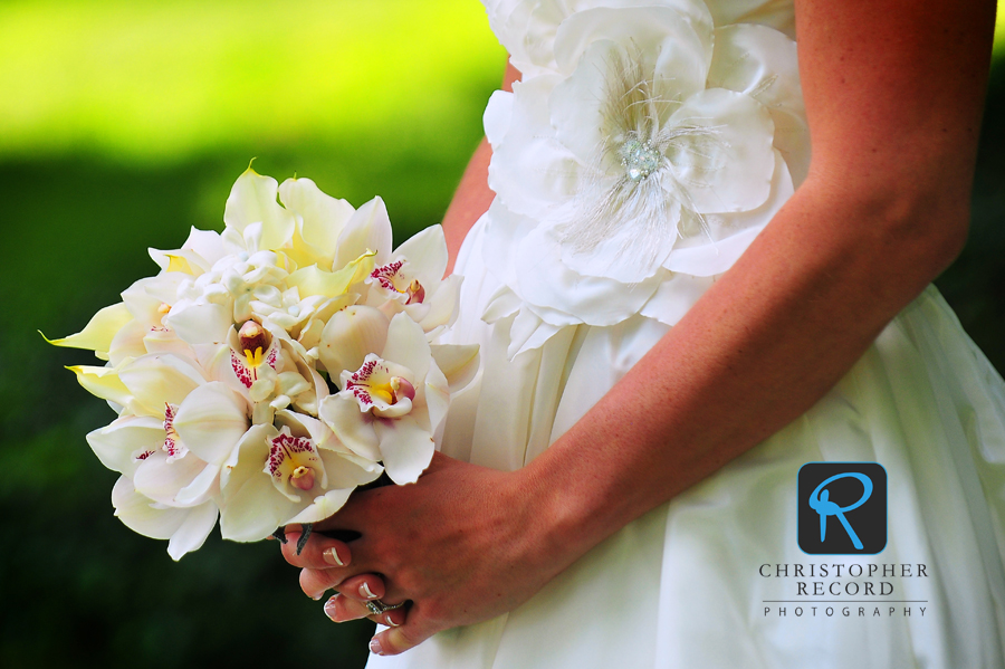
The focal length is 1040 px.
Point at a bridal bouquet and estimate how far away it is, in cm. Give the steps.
Location: (275, 365)
Edge pixels: (114, 489), (446, 248)
Size in the image = √((446 − 114)² + (489 − 248)²) = 410 px
Real size ≈ 22.0 cm
Distance = focal length × real size ÷ size in the image = 1040 × 22.0 ÷ 410 = 55.8 cm
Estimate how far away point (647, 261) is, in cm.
57.8
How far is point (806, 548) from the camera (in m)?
0.539
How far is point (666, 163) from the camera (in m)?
0.593
